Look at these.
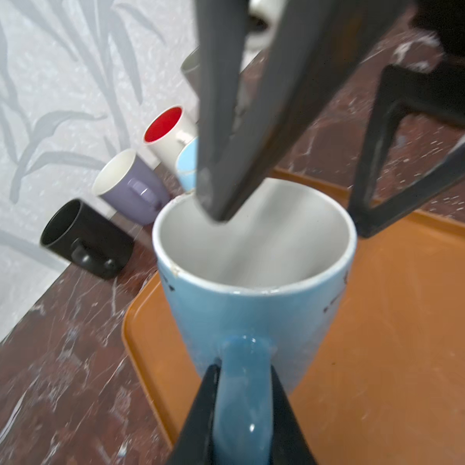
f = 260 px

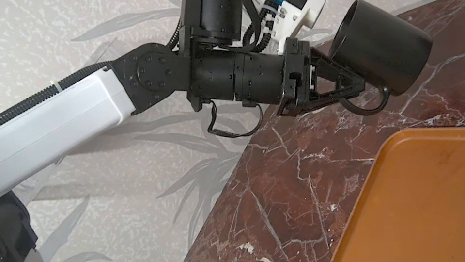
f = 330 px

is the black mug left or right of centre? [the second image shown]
right
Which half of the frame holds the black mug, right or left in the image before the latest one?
left
